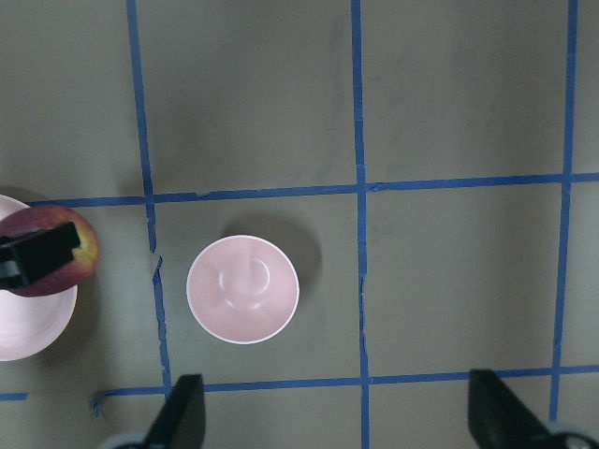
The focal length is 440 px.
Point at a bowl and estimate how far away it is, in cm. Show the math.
Pixel: (241, 291)
Edges: (186, 289), (299, 289)
Size in pixels = 299 - 186 = 113 px
Real size ≈ 12.3 cm
Distance from the camera = focal length * real size / size in pixels = 440 * 12.3 / 113 = 47.9 cm
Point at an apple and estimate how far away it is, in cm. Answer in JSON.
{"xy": [82, 255], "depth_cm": 43.3}
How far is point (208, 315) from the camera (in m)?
0.49
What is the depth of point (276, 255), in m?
0.49
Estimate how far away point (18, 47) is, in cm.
46.5
